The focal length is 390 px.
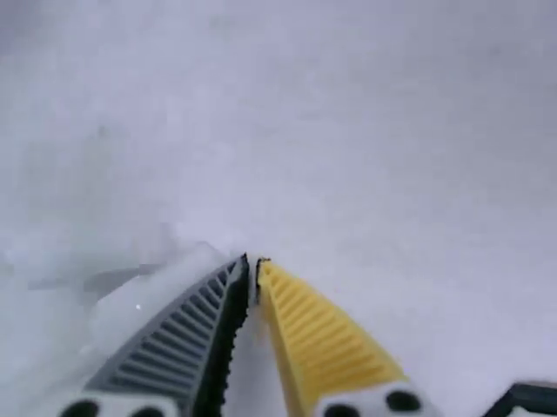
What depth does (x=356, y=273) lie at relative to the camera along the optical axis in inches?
5.82

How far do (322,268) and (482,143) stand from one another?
7.1 cm

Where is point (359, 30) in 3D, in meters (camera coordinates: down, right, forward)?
(-0.061, 0.027, 0.134)

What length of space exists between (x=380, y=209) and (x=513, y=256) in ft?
0.159

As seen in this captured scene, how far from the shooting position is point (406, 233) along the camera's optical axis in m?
0.144

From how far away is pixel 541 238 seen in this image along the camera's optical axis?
137mm

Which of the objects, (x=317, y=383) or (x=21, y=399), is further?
(x=21, y=399)

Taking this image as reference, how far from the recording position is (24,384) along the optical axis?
173mm

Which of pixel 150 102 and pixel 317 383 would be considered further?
pixel 150 102

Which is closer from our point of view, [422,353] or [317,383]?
[317,383]

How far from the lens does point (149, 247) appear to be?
0.157 m

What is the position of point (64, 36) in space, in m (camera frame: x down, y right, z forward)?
(-0.061, -0.075, 0.137)

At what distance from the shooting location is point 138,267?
159 millimetres

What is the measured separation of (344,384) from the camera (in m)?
0.085

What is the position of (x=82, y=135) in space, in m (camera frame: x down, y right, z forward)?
(-0.029, -0.074, 0.148)

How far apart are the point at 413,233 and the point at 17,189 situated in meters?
0.154

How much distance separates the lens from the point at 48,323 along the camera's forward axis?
167 mm

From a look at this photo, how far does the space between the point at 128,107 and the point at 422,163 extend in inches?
4.25

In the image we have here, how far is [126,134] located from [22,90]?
4.0 cm

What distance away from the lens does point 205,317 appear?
10.2cm

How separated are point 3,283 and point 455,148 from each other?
0.616 ft
